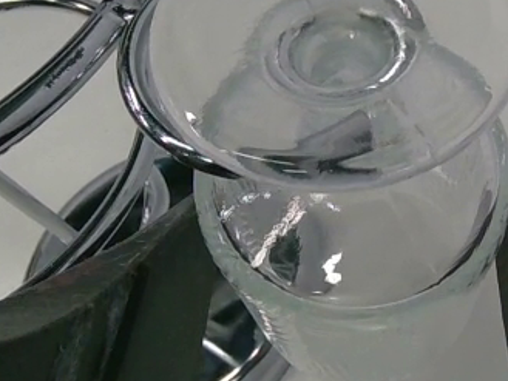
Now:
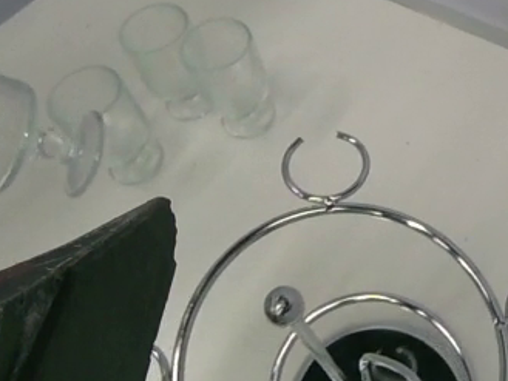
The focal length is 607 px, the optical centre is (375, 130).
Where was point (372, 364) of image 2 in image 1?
hidden
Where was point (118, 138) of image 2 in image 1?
out of view
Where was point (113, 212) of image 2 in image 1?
out of view
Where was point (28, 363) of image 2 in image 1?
on the gripper
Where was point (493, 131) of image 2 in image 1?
out of view
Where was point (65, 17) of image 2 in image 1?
out of view
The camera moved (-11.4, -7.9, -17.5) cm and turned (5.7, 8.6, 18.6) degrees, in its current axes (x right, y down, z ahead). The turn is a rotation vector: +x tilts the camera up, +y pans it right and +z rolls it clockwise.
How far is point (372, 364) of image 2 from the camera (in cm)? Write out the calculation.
In image 1: hidden, so can't triangulate
Estimated depth: about 47.0 cm
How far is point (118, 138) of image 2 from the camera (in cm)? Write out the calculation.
In image 1: out of view, so can't triangulate
Estimated depth: about 55.8 cm
